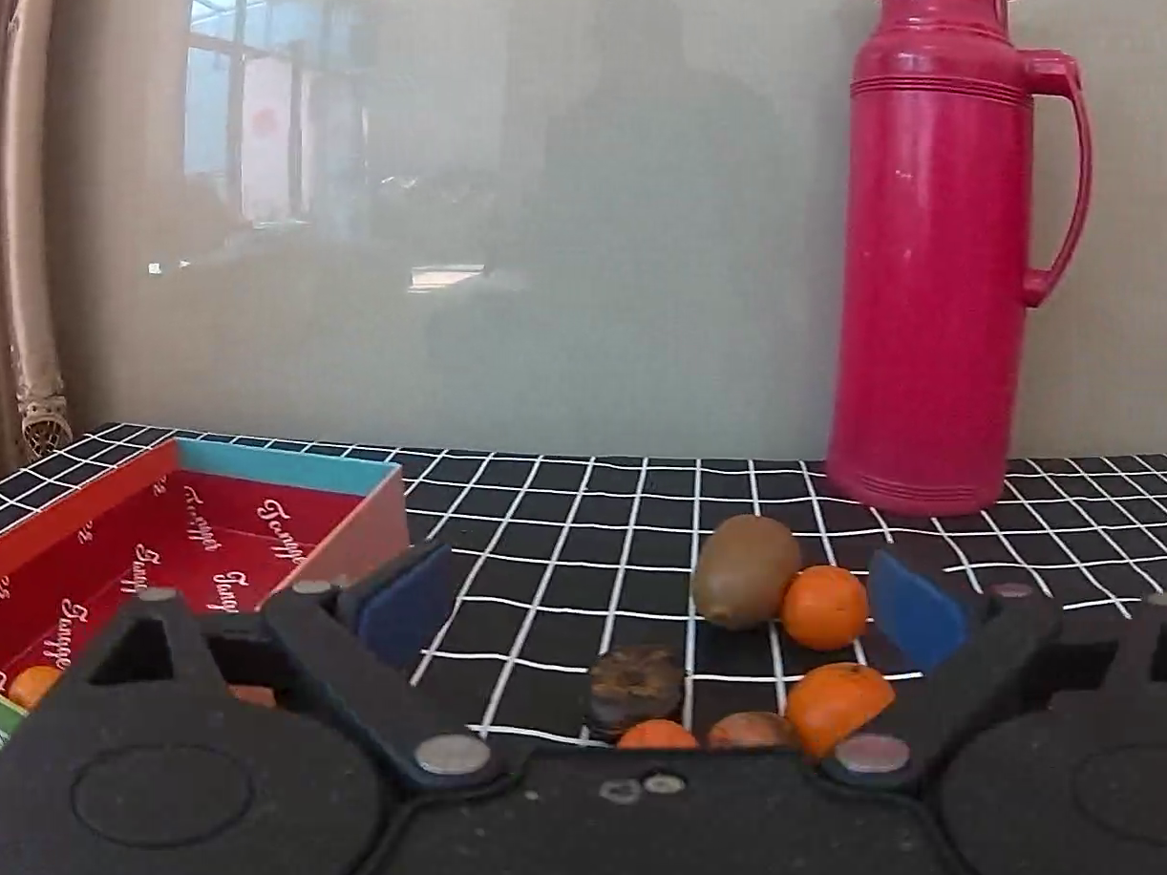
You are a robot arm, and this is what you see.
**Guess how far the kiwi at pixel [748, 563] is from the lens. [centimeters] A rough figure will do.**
31 centimeters

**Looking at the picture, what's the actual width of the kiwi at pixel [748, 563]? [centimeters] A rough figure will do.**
4 centimeters

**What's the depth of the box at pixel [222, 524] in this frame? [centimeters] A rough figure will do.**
37 centimeters

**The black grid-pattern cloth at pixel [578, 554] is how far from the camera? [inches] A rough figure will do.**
15 inches

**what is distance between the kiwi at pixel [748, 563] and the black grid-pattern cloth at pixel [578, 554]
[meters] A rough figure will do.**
0.12 meters

